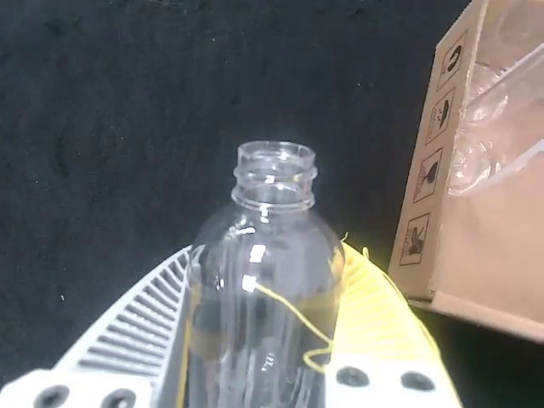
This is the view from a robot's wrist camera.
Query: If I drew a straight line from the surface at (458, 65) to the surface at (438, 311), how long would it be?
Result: 4.5 inches
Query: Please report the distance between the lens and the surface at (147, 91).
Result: 8.3 inches
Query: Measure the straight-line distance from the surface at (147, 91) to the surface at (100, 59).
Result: 1.3 inches
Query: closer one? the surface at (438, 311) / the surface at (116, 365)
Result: The surface at (116, 365)
